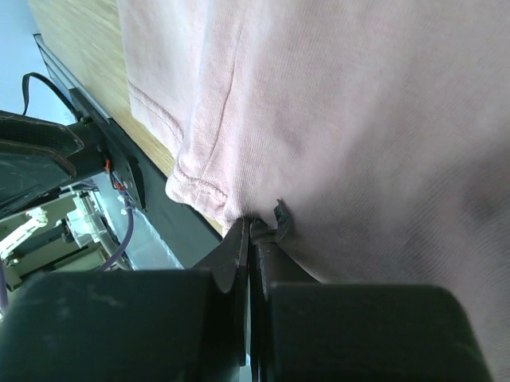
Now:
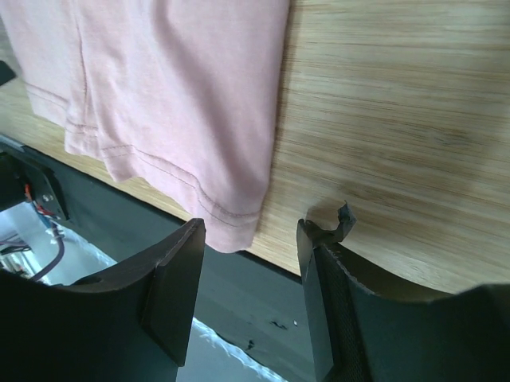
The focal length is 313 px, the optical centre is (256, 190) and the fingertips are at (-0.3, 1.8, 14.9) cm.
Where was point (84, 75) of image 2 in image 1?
[218, 128]
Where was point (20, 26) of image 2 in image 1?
[138, 18]
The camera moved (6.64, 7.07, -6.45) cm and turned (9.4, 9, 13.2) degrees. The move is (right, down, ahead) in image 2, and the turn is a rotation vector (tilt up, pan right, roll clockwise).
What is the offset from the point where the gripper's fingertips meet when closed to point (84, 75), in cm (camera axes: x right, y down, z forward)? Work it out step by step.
In image 1: (218, 128)
Lens distortion: small
Without the rotation = (218, 128) rotated by (-9.4, -9, -13.2) degrees = (160, 195)
Parallax in y = 195 - 75 = 120 px
Pixels from centre = 195 - 190 = 5 px
Depth = (focal length * move down - pixels from centre * move ahead) / parallax = (313 * 7.07 - 5 * (-6.45)) / 120 = (2212.91 - (-32.25)) / 120 = 2245.16 / 120 = 18.7 cm
Right of the camera ≈ -10.4 cm
Down from the camera ≈ -7.0 cm
From the fingertips = (right, down, depth) - fingertips = (-10.4, -7.0, 18.7) - (-0.3, 1.8, 14.9) = (-10.1, -8.8, 3.8) cm
Between the fingers? no
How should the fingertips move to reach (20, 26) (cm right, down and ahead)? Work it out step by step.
In image 1: (138, 18)
Lens distortion: small
Without the rotation = (138, 18) rotated by (-9.4, -9, -13.2) degrees = (57, 105)
Parallax in y = 105 - 26 = 79 px
Pixels from centre = 105 - 190 = -85 px
Depth = (focal length * move down - pixels from centre * move ahead) / parallax = (313 * 7.07 - (-85) * (-6.45)) / 79 = (2212.91 - 548.25) / 79 = 1664.66 / 79 = 21.1 cm
Right of the camera ≈ -16.1 cm
Down from the camera ≈ -11.2 cm
From the fingertips = (right, down, depth) - fingertips = (-16.1, -11.2, 21.1) - (-0.3, 1.8, 14.9) = (-15.8, -13.0, 6.2) cm
Between the fingers? no
